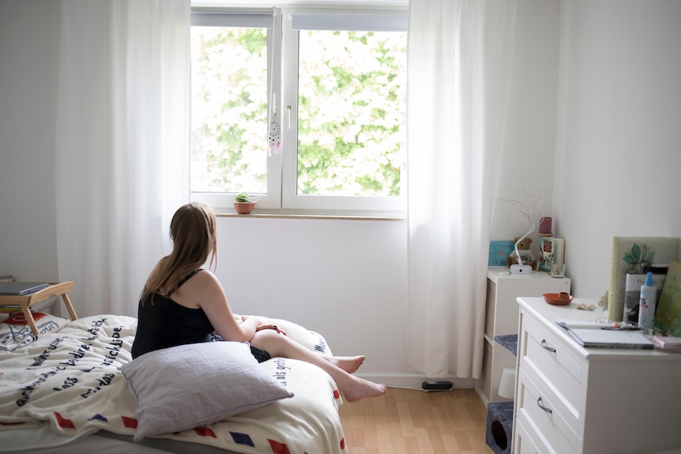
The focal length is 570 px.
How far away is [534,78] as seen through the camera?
3045 millimetres

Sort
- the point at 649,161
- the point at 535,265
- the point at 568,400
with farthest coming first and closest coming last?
the point at 535,265 → the point at 649,161 → the point at 568,400

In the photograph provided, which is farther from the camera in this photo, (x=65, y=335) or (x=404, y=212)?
(x=404, y=212)

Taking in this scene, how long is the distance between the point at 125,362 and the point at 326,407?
862mm

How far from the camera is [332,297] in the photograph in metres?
3.25

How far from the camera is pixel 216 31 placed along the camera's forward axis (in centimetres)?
320

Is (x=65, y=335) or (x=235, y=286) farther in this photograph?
(x=235, y=286)

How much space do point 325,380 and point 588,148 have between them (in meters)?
1.63

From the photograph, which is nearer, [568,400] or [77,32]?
[568,400]

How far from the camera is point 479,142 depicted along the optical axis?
2.99 meters

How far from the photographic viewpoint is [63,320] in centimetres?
285

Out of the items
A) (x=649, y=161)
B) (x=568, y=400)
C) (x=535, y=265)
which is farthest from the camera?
(x=535, y=265)

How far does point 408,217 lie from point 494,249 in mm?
501

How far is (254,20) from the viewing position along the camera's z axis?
124 inches

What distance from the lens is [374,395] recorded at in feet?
7.64

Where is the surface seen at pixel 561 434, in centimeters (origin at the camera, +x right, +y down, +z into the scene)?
(68, 64, 177)

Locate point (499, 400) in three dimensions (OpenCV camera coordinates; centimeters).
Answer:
(81, 88, 292)

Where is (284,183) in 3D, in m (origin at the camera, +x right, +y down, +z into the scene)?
(-0.32, -0.25, 3.28)

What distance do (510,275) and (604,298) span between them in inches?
29.1

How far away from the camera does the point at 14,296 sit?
253cm

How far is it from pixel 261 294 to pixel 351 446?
1.05 meters

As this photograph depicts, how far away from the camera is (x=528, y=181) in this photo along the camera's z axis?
3.09 meters

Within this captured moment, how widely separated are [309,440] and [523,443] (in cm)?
92
